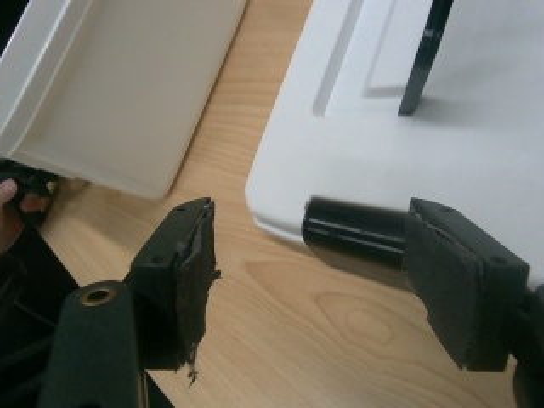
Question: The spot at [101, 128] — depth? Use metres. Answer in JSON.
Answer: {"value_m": 0.265}

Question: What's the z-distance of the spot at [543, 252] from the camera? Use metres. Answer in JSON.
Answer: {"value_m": 0.117}

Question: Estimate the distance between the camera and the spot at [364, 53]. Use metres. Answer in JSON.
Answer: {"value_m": 0.202}

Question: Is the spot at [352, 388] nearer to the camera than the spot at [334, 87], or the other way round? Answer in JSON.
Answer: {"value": "spot at [352, 388]"}

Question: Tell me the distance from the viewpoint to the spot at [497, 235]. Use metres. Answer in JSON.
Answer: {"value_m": 0.127}

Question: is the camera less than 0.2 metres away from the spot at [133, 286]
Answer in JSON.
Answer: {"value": true}

